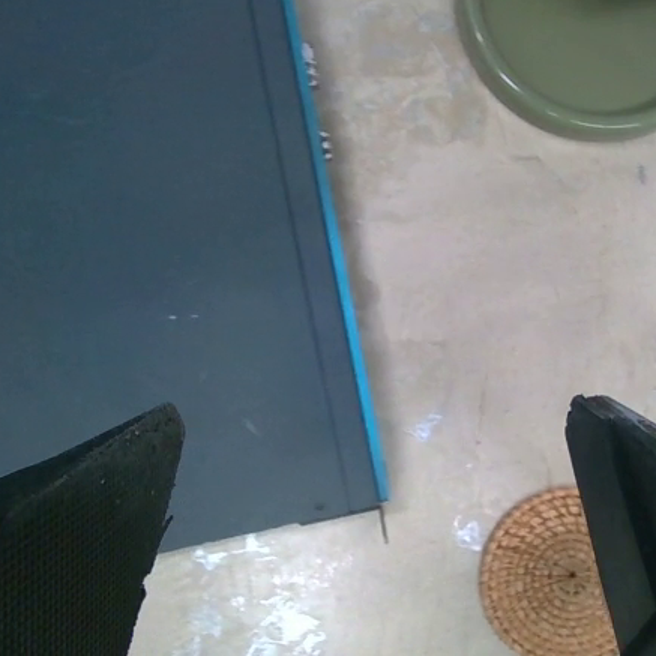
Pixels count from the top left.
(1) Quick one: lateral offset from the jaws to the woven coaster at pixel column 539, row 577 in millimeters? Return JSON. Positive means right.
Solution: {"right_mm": 77}
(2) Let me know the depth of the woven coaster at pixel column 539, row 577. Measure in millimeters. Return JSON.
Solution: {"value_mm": 371}
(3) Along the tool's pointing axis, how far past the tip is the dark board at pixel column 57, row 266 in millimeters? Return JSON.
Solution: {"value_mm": 140}
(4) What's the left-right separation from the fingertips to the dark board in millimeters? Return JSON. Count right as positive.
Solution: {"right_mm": -167}
